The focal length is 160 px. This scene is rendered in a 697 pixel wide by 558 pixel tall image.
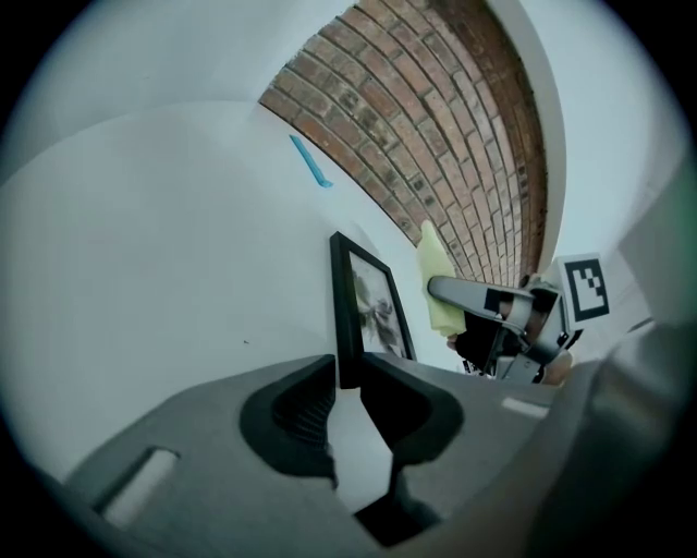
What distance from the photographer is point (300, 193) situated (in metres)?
0.189

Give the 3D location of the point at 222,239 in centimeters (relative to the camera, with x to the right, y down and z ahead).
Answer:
(-8.1, -2.4, 9.0)

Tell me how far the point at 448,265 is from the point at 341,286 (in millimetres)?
132

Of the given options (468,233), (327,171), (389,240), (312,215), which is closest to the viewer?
(312,215)

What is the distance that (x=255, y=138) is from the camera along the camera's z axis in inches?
6.96

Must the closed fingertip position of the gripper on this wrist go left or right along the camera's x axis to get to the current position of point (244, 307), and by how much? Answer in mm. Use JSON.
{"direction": "left", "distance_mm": 66}

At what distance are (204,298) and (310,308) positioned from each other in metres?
0.070

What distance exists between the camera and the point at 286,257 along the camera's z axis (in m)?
0.125

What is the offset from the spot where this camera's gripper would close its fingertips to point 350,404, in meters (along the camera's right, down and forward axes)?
(-0.006, 0.036, -0.013)

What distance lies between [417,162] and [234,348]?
22.92 inches

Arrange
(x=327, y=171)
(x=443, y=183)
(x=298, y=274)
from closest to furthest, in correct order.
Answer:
(x=298, y=274) → (x=327, y=171) → (x=443, y=183)

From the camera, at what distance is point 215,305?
0.233ft

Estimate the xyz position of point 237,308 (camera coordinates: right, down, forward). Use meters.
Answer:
(-0.060, 0.018, 0.080)

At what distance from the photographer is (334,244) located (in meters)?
0.176

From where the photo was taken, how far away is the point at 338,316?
13.1 cm

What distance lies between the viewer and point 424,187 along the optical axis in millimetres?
481

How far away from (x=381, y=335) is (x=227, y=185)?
19.5 centimetres

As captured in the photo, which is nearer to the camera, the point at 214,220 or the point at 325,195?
the point at 214,220

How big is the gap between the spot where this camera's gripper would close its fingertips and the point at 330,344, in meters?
0.021

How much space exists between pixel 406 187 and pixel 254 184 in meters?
0.489

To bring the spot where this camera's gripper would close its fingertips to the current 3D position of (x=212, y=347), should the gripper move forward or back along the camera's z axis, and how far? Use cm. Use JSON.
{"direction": "back", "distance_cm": 4.9}

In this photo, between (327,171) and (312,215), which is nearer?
(312,215)

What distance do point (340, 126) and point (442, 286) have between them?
0.456m

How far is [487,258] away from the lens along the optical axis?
76.4cm

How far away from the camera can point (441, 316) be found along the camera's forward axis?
161mm

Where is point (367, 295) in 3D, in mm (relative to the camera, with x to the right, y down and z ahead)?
(21, 21, 170)

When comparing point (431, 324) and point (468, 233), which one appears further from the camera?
point (468, 233)
